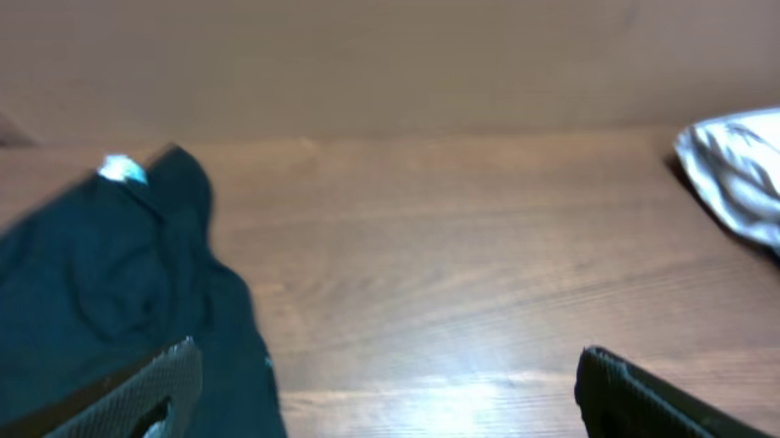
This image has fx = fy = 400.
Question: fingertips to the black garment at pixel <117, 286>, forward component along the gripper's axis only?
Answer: About 26.0 centimetres.

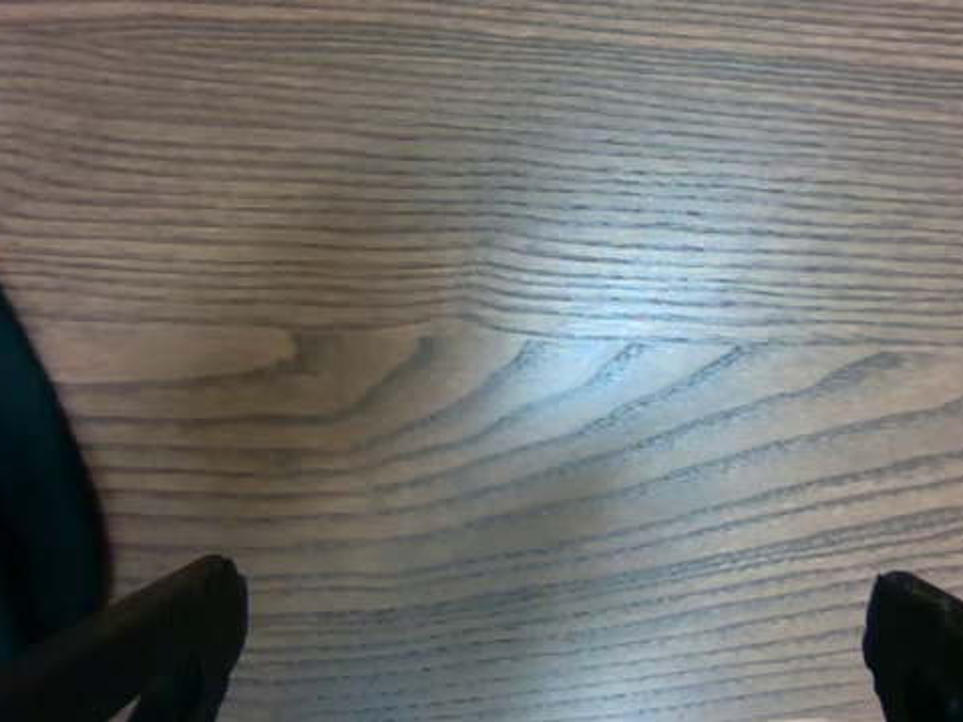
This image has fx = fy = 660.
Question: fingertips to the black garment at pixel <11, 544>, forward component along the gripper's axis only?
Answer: About 5.3 centimetres.

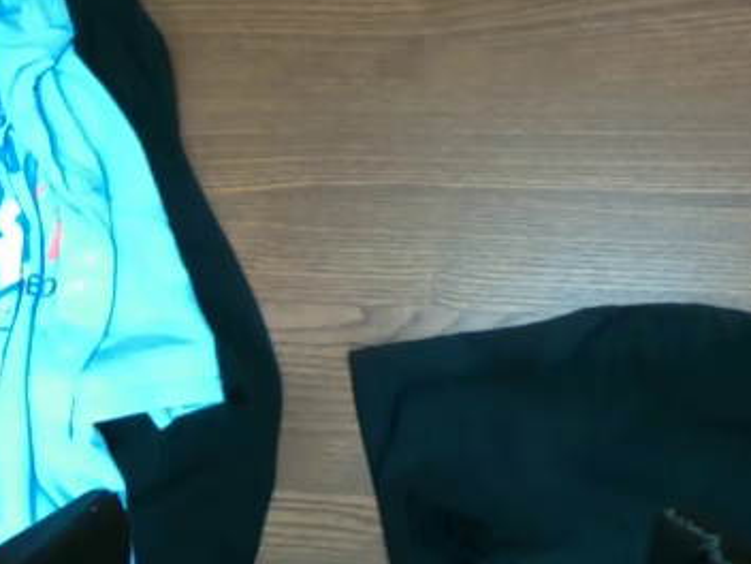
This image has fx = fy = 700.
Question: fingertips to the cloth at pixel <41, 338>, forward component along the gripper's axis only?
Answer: About 30.0 centimetres.

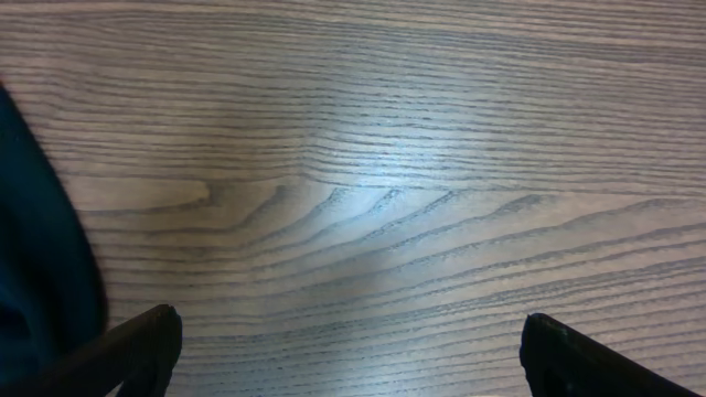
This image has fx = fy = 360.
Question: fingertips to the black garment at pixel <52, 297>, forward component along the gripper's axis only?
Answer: About 5.3 centimetres.

